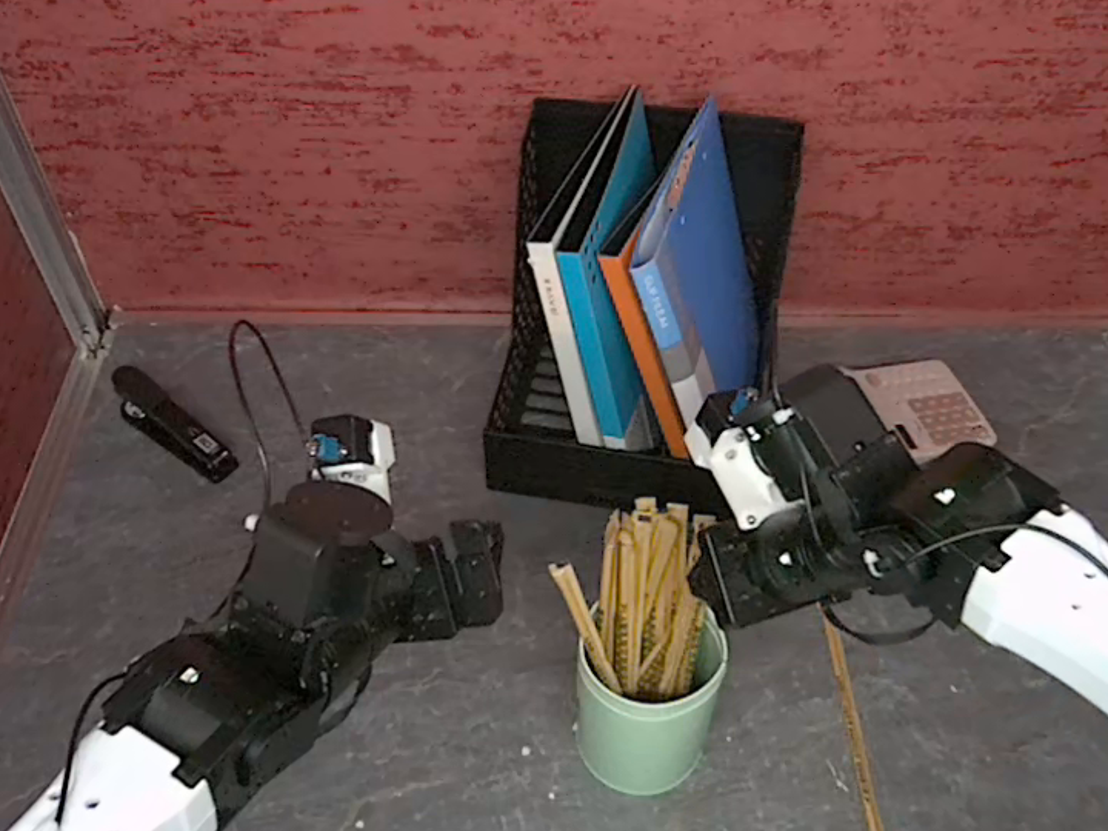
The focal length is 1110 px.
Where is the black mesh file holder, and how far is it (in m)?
(531, 433), 1.154 m
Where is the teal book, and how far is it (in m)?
(630, 180), 0.925 m
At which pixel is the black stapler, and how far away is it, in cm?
(142, 396), 111.2 cm
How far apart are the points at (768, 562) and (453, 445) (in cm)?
51.7
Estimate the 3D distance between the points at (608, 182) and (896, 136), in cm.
33.6
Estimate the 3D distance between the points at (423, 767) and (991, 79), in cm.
79.2
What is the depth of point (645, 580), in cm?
82.4
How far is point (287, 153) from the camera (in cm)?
109.4
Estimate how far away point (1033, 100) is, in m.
1.042
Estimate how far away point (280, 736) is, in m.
0.545
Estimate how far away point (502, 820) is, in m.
0.884
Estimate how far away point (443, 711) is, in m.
0.938
